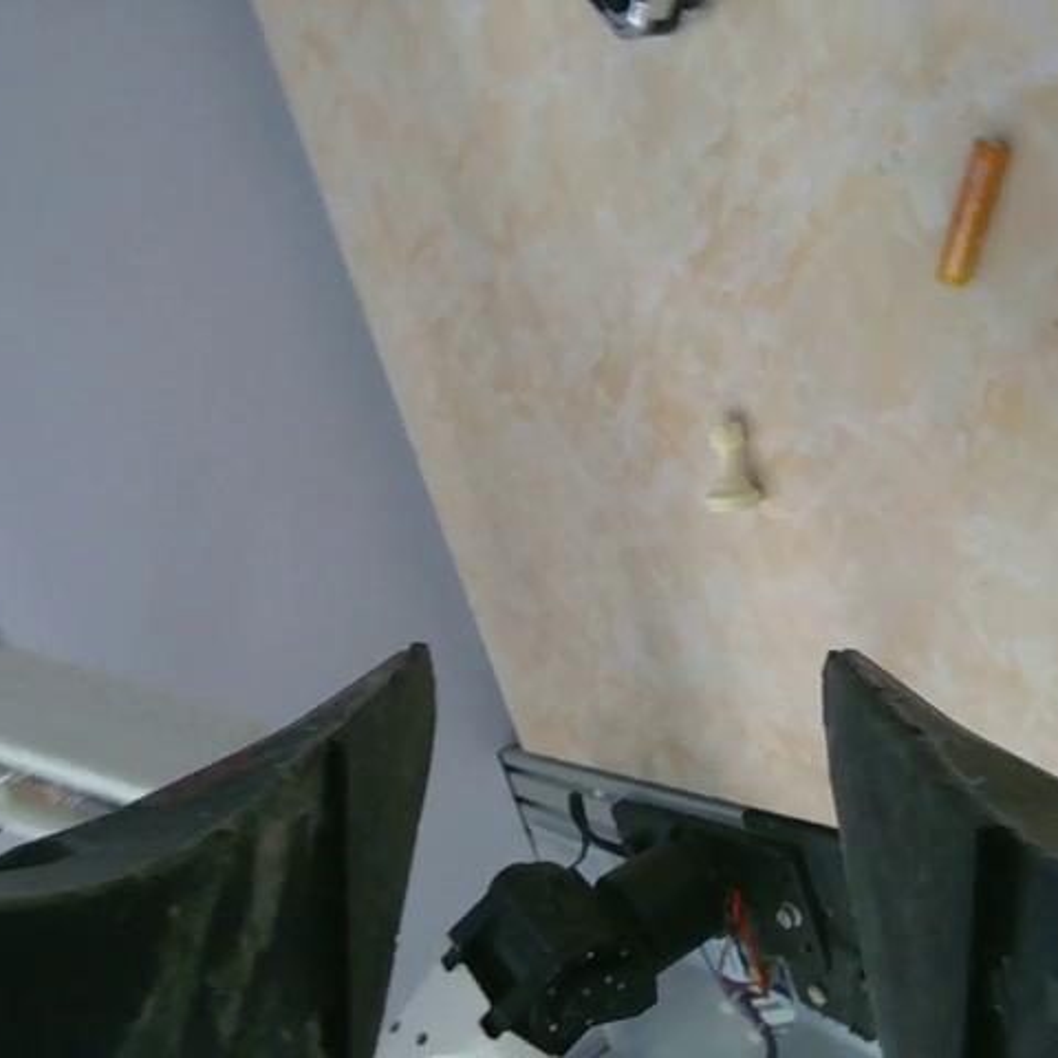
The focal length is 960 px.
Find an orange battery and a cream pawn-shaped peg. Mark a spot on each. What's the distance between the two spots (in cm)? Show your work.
Orange battery: at (992, 153), depth ≈ 27.4 cm
Cream pawn-shaped peg: at (732, 494), depth ≈ 41.4 cm
Difference across the image ≈ 11.3 cm
Depth difference = 41.4 - 27.4 = 14.0 cm
Distance = sqrt(difference across the image^2 + depth difference^2) = sqrt(11.3^2 + 14.0^2) = 18.0 cm
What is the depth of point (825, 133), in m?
0.328
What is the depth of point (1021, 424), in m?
0.303
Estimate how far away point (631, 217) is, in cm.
43.3
